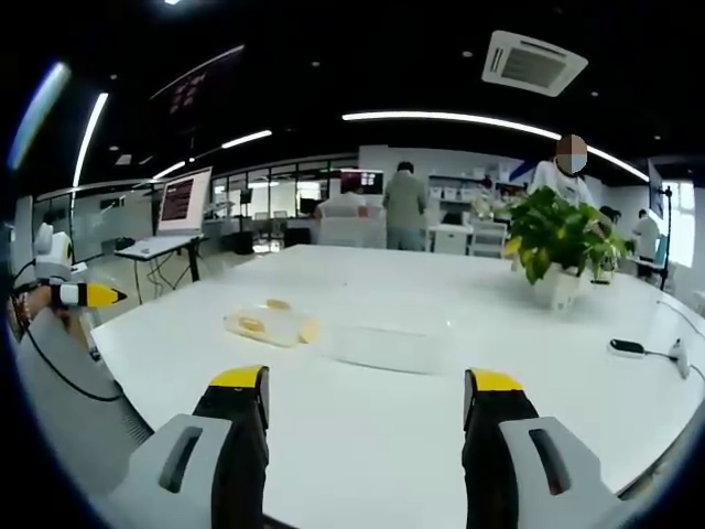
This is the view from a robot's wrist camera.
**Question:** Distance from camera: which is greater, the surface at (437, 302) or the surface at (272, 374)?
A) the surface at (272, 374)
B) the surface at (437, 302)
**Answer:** B

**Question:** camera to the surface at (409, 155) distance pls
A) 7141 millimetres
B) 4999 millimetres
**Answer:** B

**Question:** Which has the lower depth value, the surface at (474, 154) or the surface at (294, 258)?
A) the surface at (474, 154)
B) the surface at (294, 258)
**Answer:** B

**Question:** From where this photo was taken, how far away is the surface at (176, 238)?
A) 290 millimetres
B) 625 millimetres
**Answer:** B

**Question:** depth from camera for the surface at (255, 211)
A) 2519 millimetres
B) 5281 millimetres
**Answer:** B

